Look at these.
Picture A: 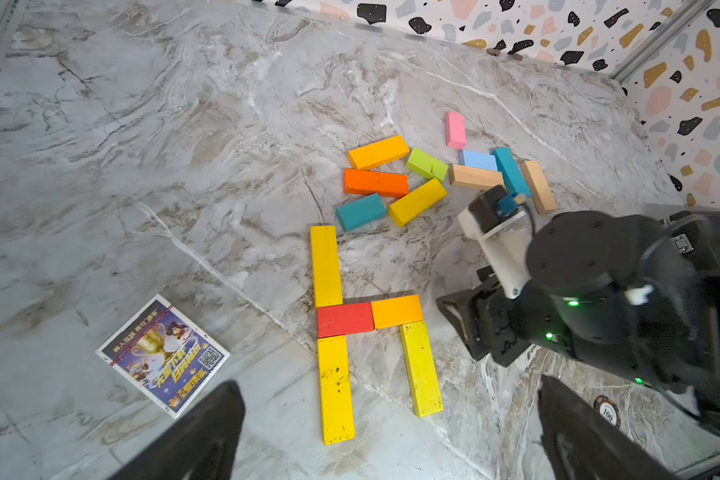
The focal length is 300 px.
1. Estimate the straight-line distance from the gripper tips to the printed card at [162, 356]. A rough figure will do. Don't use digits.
Two hundred seventy-one millimetres.
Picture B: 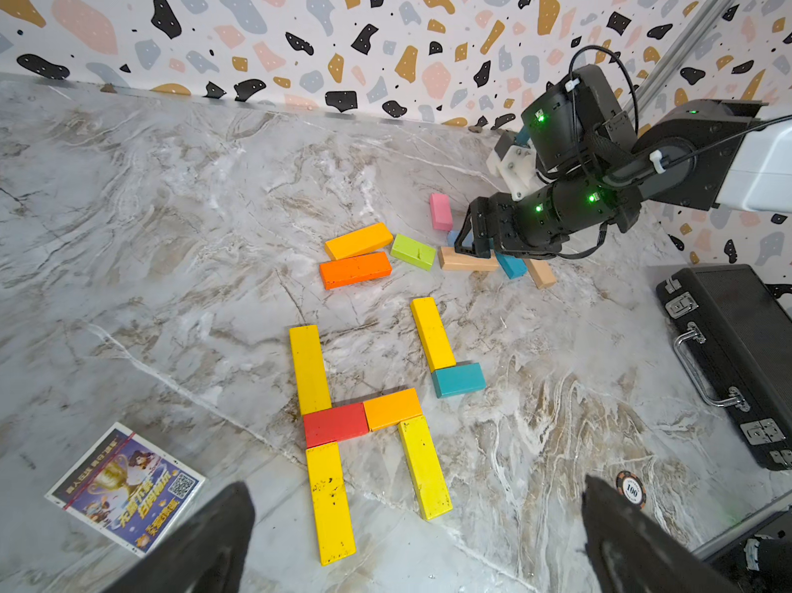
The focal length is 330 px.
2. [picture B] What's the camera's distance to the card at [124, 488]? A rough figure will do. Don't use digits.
Two hundred sixty-two millimetres.
